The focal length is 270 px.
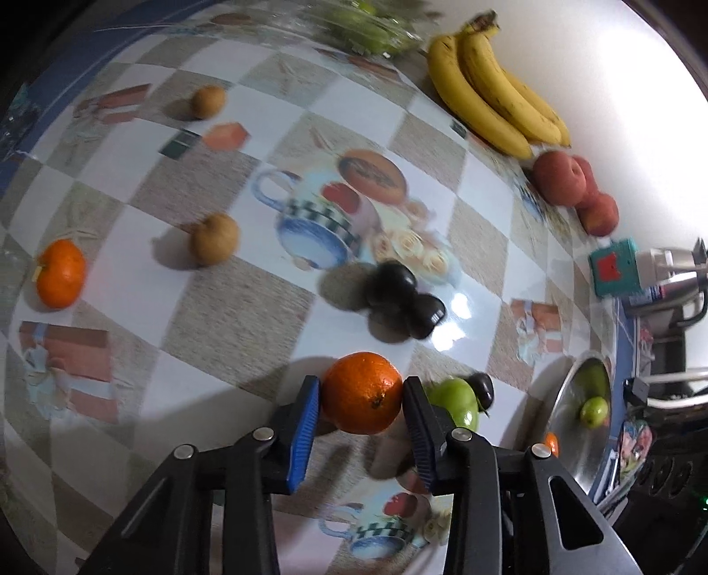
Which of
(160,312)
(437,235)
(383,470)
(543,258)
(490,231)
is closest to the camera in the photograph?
(160,312)

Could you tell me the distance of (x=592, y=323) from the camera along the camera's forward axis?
276 millimetres

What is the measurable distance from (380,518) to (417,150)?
270 millimetres

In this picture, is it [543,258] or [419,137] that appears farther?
[543,258]

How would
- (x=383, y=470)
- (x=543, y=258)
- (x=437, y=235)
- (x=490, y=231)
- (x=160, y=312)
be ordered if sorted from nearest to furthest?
1. (x=160, y=312)
2. (x=383, y=470)
3. (x=437, y=235)
4. (x=490, y=231)
5. (x=543, y=258)

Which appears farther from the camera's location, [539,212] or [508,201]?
[539,212]

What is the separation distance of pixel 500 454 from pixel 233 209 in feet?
0.554

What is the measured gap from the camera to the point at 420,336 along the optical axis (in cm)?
15.2

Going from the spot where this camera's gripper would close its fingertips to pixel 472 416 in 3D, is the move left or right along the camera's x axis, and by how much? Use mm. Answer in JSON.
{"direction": "right", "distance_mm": 65}

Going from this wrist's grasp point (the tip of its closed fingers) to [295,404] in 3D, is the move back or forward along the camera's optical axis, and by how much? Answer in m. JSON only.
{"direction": "back", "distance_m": 0.032}

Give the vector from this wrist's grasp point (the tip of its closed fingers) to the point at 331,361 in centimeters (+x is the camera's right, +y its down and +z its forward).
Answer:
(-1.4, -0.8, 1.3)

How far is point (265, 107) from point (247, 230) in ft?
0.339

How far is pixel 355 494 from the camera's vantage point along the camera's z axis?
0.447ft

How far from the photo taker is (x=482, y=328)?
0.187m

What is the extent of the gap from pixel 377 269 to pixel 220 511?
16.3 centimetres

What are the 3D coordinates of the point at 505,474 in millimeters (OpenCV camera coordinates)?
(46, 51, 64)

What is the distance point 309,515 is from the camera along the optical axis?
0.406 ft

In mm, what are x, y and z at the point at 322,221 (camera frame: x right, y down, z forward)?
(-21, -52, 152)

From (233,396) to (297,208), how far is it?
110mm

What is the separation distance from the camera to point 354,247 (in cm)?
15.7

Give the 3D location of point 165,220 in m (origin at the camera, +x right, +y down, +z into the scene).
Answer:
(-0.109, -0.051, 0.118)

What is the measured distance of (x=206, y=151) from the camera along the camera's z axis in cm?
12.9

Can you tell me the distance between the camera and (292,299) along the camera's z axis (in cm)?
14.1

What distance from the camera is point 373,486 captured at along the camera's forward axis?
14.1 centimetres

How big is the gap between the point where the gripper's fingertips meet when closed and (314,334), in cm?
3.5

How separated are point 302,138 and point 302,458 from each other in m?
0.182

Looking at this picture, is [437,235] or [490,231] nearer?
[437,235]
